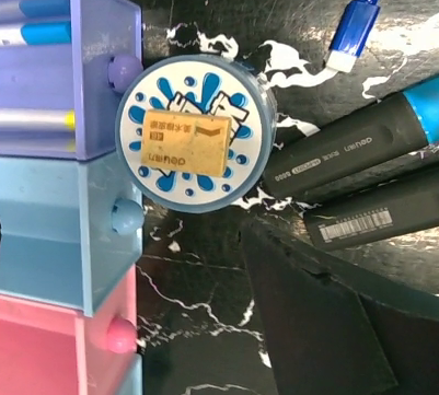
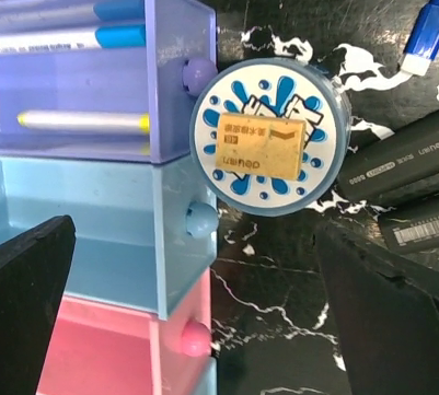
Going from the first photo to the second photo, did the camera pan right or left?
left
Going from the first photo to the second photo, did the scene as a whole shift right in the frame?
yes
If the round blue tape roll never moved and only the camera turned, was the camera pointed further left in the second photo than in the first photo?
yes
